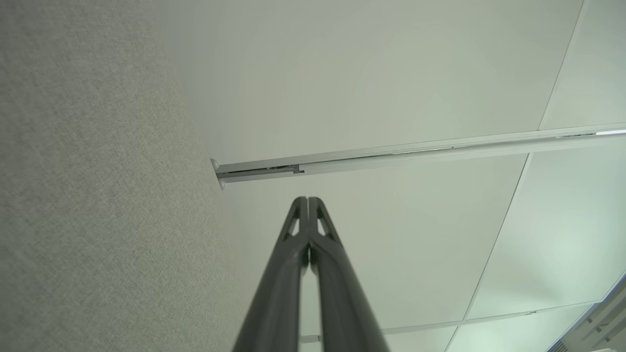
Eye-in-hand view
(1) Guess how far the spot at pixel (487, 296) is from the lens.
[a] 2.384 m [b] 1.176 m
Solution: b
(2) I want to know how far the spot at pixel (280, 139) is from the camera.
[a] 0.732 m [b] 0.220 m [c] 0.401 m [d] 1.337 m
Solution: a
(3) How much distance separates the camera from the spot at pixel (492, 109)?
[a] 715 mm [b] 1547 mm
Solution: a
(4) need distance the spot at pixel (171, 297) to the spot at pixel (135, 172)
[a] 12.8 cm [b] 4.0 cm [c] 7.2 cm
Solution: a
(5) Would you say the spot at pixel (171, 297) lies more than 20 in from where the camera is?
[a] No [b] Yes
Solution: a
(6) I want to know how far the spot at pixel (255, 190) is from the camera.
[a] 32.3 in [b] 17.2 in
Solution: a
